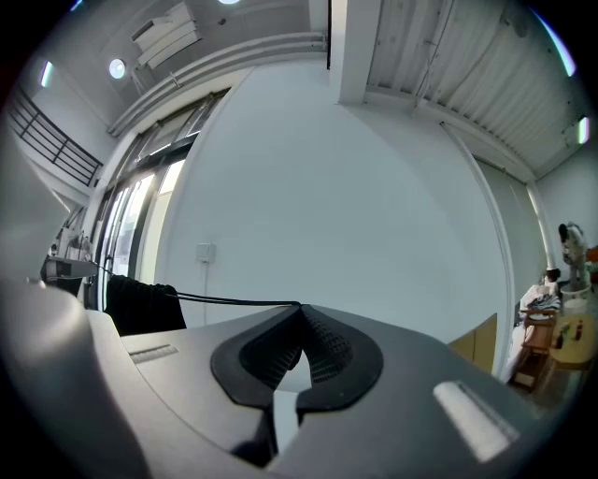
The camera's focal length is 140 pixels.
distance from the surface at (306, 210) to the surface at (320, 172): 23.5 cm
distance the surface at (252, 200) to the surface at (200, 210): 32.0 cm
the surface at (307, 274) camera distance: 54.6 cm
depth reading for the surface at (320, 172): 68.4 cm
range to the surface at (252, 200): 66.4 cm
